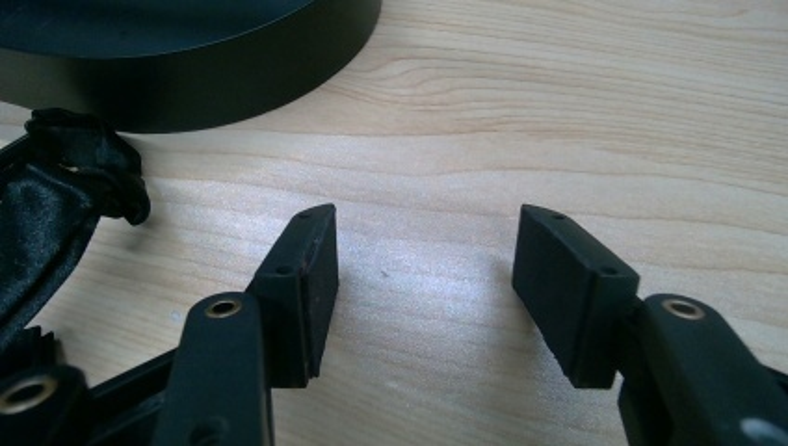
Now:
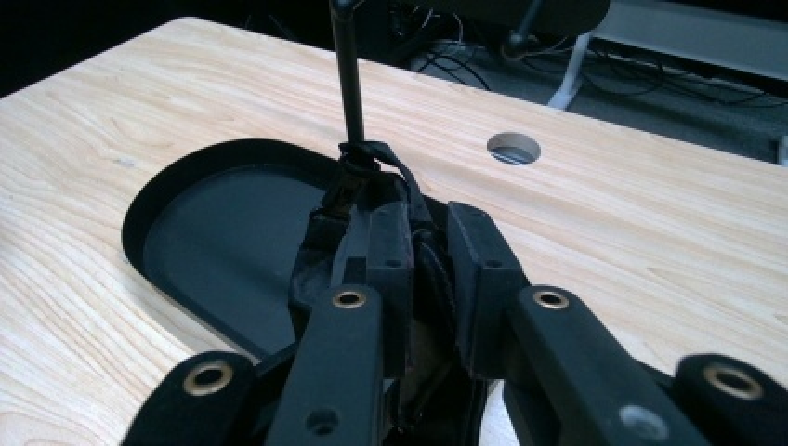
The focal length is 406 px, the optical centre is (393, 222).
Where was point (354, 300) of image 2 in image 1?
on the gripper
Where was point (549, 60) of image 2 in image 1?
out of view
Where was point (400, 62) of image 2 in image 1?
out of view
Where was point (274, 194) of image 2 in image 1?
out of view
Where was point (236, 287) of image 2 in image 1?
out of view
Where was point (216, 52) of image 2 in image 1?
out of view
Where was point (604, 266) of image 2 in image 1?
out of view
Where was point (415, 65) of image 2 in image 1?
out of view
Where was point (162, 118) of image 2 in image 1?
out of view
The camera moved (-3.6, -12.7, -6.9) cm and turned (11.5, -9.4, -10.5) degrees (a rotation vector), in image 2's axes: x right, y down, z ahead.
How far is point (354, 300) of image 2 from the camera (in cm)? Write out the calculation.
Match in image 1: it moves with the camera, so can't triangulate
Estimated depth ≈ 7.2 cm
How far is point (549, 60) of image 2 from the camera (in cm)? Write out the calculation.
Match in image 1: out of view, so can't triangulate
Estimated depth ≈ 176.8 cm
